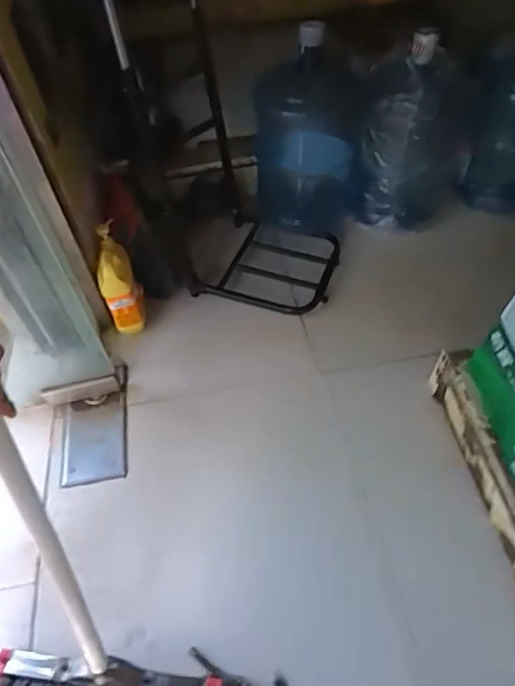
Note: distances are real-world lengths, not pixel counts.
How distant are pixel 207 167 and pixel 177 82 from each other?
0.27 meters

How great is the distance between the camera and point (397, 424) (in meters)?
1.07

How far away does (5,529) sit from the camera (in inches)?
43.71

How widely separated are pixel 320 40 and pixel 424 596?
114.2 cm

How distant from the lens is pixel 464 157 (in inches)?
45.66

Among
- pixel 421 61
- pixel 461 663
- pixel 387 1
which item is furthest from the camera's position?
pixel 387 1

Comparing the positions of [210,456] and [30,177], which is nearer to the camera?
[30,177]

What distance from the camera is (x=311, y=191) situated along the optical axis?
1383 millimetres

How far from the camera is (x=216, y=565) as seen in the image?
99.9cm

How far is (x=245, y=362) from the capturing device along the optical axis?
3.863 feet

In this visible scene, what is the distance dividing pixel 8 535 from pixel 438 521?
0.92 m

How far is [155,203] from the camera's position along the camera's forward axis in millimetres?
1369

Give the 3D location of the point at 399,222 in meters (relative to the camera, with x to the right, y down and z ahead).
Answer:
(0.395, -0.339, 1.358)

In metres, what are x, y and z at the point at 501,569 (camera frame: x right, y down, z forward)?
(0.424, 0.392, 0.890)

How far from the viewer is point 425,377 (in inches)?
43.18

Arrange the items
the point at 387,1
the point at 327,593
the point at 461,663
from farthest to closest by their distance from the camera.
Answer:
the point at 387,1 > the point at 327,593 > the point at 461,663

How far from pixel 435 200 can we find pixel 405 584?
0.90 m

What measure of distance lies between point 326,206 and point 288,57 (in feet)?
1.35

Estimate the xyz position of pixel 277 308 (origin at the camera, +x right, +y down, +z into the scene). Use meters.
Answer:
(0.048, -0.088, 1.216)

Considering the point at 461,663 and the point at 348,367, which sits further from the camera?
the point at 348,367

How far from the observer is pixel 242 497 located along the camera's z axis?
1.07 metres

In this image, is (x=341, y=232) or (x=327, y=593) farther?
(x=341, y=232)

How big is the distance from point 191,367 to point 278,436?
0.874 feet
